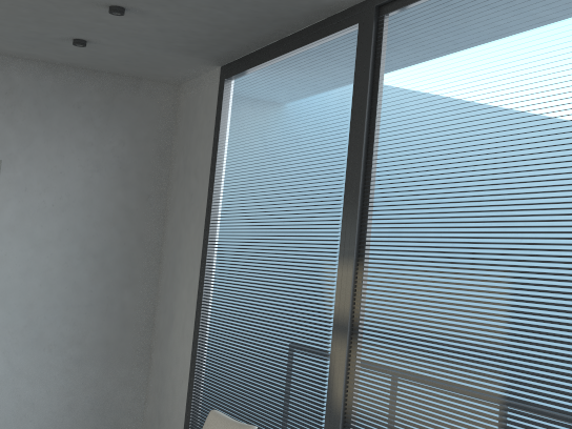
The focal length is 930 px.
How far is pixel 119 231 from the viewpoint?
262 inches

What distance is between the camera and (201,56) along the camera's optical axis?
18.9 feet

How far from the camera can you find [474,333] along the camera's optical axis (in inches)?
126

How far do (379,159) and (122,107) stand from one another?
3180 mm

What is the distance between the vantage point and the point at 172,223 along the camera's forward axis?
6582mm

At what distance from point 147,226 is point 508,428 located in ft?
13.6

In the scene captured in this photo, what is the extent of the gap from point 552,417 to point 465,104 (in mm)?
1205

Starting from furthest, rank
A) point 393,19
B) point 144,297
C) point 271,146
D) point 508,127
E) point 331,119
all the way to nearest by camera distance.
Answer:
point 144,297 > point 271,146 > point 331,119 > point 393,19 > point 508,127

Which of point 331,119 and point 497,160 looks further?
point 331,119

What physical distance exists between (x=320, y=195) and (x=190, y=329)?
73.0 inches

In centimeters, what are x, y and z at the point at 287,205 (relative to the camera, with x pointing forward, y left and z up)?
(483, -1, 5)

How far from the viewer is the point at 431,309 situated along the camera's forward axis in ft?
11.5

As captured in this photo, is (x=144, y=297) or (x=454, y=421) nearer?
(x=454, y=421)

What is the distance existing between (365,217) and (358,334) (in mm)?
508

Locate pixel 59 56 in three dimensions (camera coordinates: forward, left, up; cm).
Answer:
(620, 149, 104)

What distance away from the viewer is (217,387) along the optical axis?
17.8 ft

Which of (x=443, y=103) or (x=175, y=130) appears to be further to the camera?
(x=175, y=130)

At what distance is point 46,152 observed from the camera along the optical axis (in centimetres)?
646

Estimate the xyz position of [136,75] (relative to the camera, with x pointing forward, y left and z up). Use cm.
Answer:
(659, 105, 98)

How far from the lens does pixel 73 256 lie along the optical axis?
6.53m

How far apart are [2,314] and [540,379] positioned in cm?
434

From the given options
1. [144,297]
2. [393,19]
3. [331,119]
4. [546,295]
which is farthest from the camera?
[144,297]

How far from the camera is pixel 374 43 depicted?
4134mm
